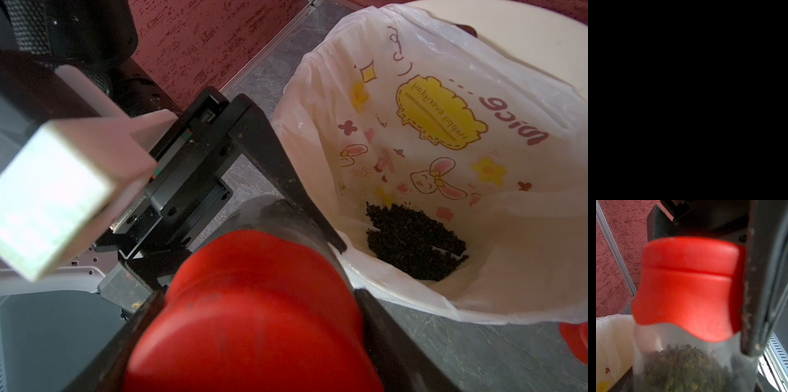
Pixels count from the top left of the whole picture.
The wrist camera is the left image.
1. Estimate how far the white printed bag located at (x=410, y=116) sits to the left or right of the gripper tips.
right: 19 cm
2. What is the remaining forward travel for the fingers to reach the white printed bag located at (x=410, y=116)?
around 25 cm
